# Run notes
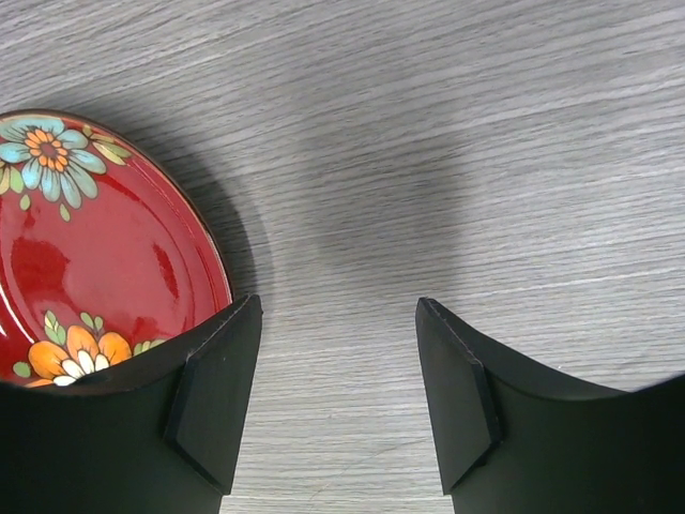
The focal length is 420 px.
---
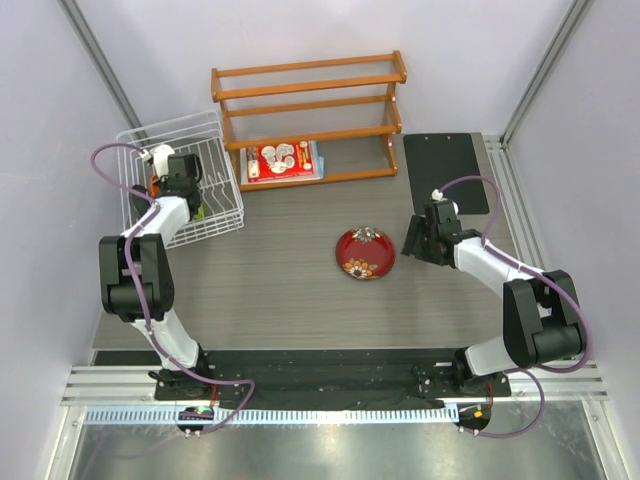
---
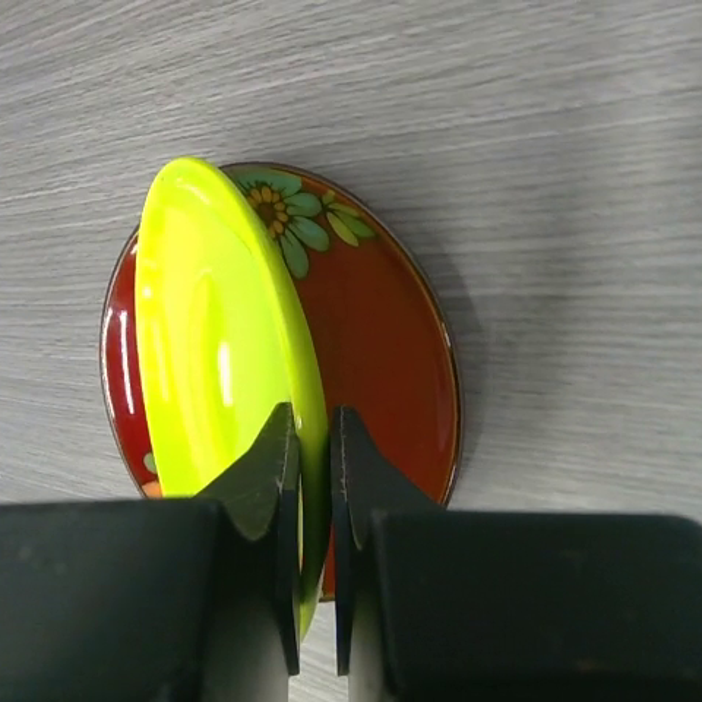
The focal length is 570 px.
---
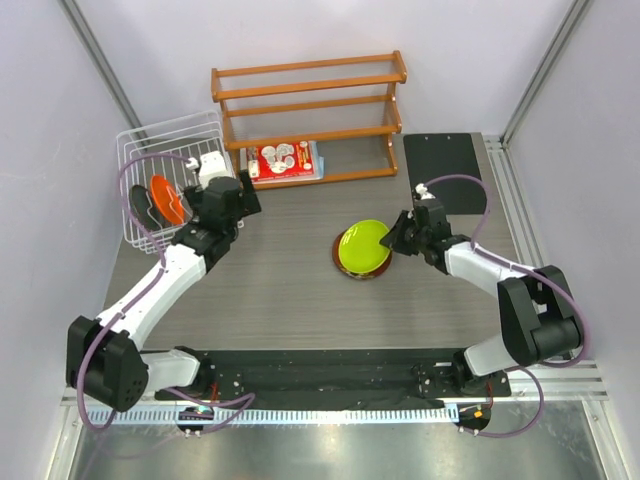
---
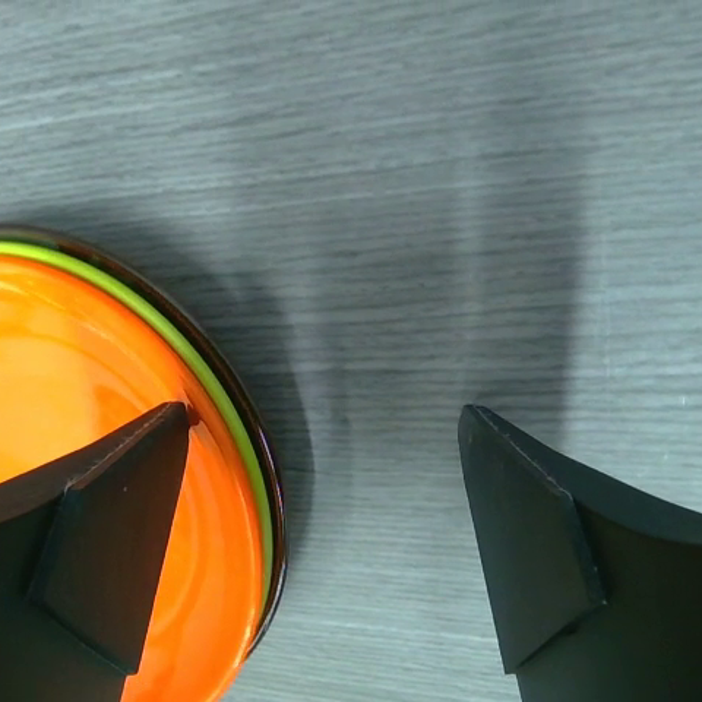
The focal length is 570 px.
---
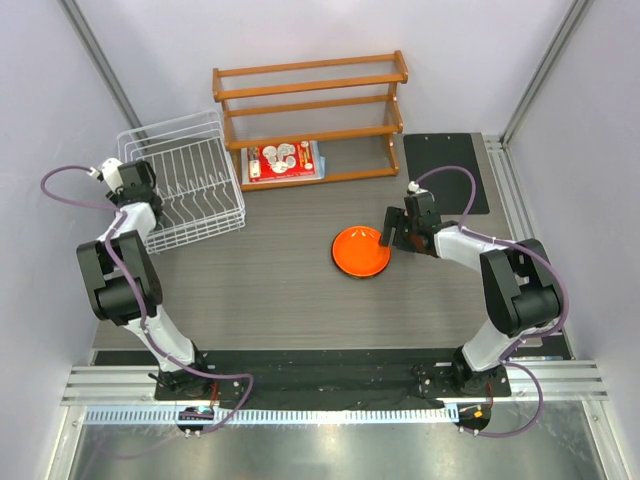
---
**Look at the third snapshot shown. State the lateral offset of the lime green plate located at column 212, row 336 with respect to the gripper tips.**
The lateral shift required before the jaws line up with the lime green plate located at column 212, row 336 is 3.8 centimeters left.

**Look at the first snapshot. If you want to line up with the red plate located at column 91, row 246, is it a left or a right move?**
For alignment with the red plate located at column 91, row 246, the direction of travel is left.

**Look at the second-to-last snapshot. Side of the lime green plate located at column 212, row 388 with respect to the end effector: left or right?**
To reach the lime green plate located at column 212, row 388, the hand has to go left.

